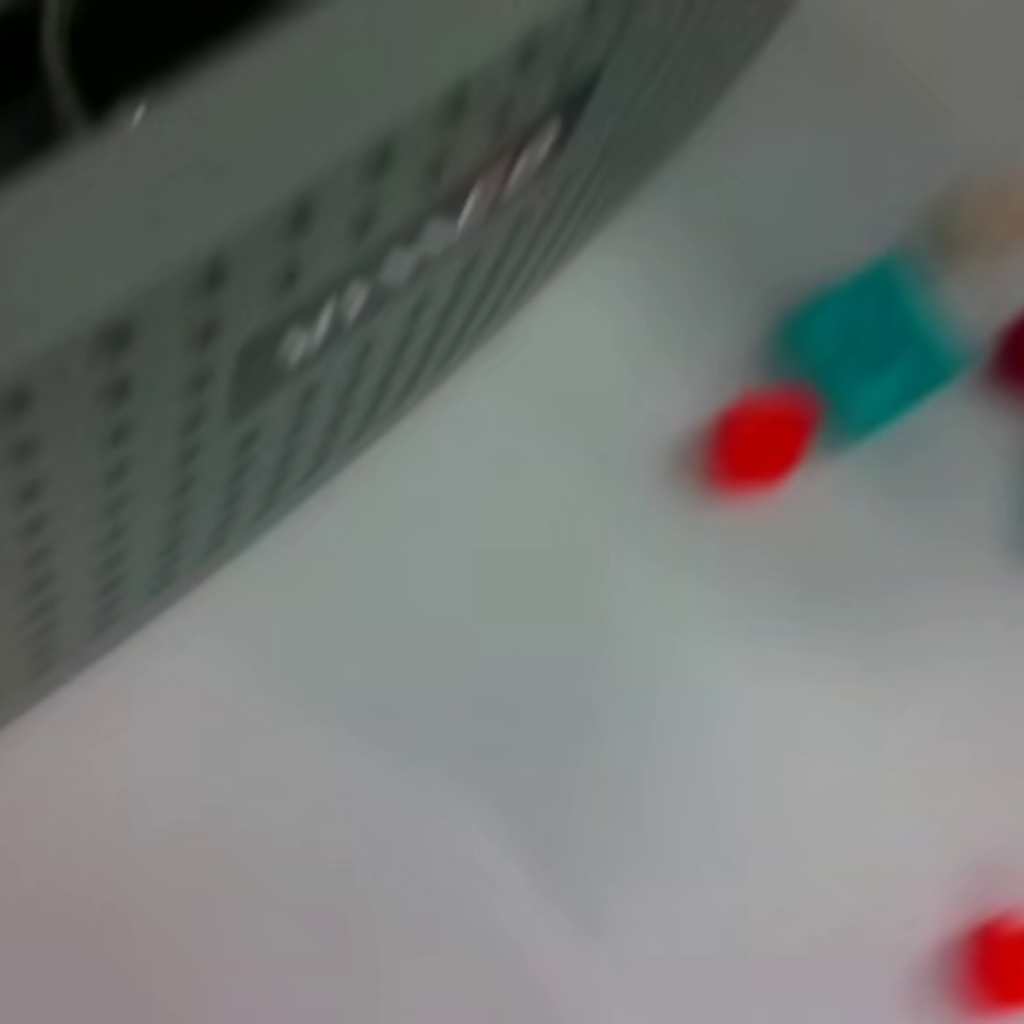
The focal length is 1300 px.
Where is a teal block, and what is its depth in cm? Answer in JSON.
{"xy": [875, 343], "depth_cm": 28.7}
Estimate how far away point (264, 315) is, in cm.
13.1
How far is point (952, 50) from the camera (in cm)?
33.0
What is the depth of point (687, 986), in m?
0.25
